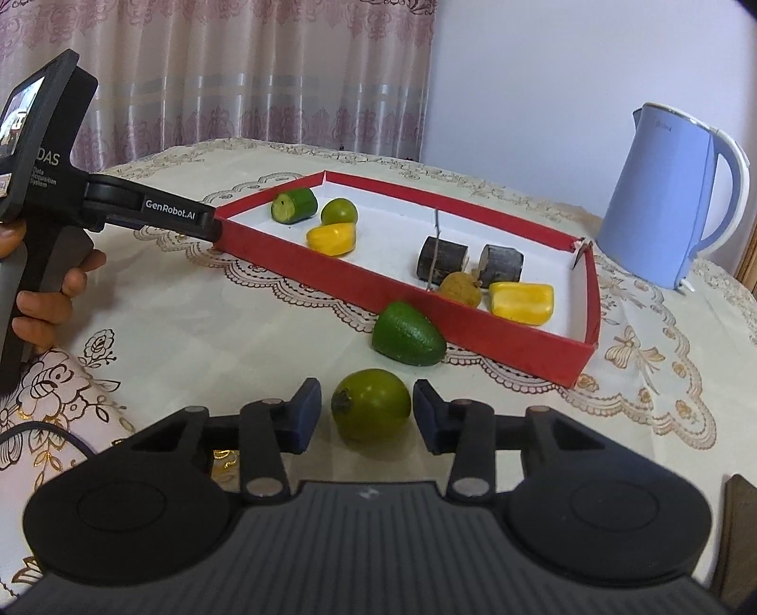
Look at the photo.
Input: Stretching a string straight from the camera to each, which of the green fruit @ (406, 336) or the blue kettle @ (653, 227) needs less string?
Output: the green fruit
Input: If you subtract the horizontal image position of the green fruit @ (406, 336) from that of the blue kettle @ (653, 227), measured from the left edge, is the result positive?
Output: yes
Input: If a vertical line is drawn on the image halfway between the blue kettle @ (653, 227) and the green fruit @ (406, 336), is the green fruit @ (406, 336) to its right or left?
Output: left
Input: After mirroring the image top-to-bottom, which would appear higher, the green fruit @ (406, 336) or the blue kettle @ (653, 227)?
Output: the green fruit
Input: Would `dist(the green fruit @ (406, 336)) < dist(the blue kettle @ (653, 227))` evaluate to true, with dist measured from the camera?
Output: yes
